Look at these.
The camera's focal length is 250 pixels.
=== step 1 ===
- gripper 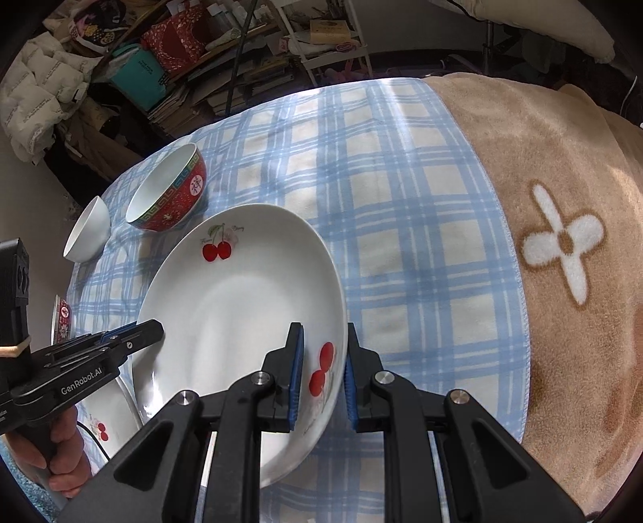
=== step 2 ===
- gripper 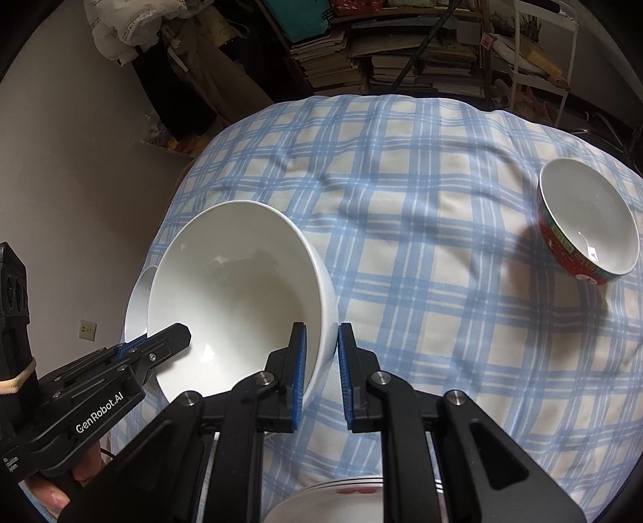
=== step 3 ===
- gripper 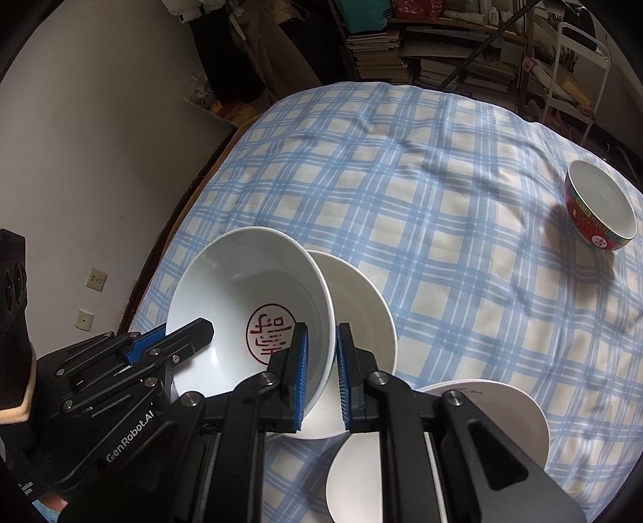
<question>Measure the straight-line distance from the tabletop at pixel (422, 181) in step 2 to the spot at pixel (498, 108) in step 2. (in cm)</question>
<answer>80.6</answer>
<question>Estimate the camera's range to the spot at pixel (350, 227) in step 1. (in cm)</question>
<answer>17.4</answer>
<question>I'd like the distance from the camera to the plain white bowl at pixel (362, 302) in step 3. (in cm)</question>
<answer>15.8</answer>
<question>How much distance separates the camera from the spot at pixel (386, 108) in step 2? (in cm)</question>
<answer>24.4</answer>
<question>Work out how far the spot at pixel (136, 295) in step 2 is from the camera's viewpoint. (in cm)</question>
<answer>24.5</answer>
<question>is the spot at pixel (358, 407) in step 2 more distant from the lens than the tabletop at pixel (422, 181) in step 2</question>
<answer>No.</answer>
